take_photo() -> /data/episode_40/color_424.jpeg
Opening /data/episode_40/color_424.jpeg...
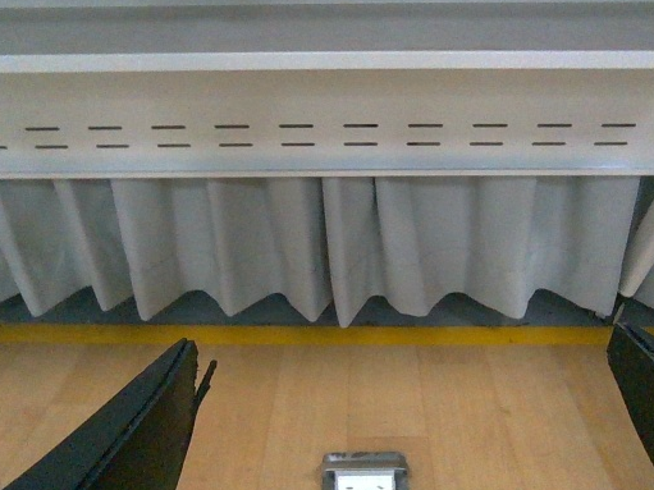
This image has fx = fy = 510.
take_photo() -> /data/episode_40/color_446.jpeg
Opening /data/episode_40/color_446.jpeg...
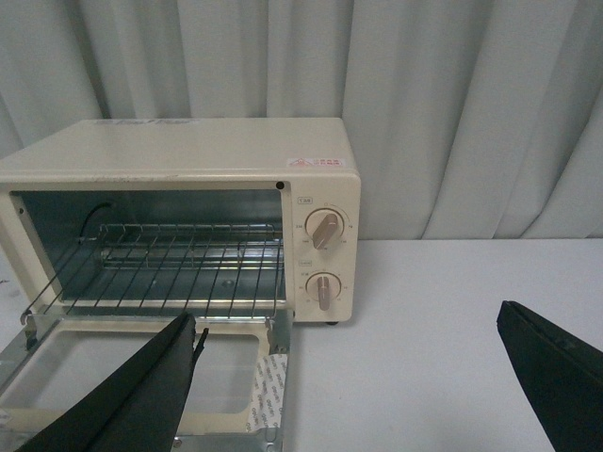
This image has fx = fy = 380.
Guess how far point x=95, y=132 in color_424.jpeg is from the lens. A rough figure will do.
74cm

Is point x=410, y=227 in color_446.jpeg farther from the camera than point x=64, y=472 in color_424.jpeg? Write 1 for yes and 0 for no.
1

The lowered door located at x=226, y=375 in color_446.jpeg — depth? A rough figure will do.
39cm

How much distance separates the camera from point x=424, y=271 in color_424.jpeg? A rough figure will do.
89cm

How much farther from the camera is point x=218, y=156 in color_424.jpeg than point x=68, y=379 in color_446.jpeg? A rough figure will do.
38cm

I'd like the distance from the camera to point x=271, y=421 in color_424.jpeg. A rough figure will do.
80cm

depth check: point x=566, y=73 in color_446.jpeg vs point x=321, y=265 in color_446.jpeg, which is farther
point x=566, y=73 in color_446.jpeg

